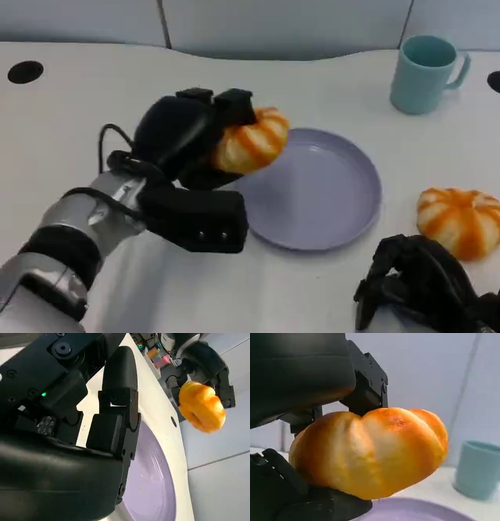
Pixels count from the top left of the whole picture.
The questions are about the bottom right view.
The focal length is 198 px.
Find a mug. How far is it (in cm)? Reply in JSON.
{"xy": [481, 468], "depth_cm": 34.7}
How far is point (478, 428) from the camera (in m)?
0.47
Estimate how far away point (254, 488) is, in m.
0.08
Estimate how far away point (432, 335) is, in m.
0.40
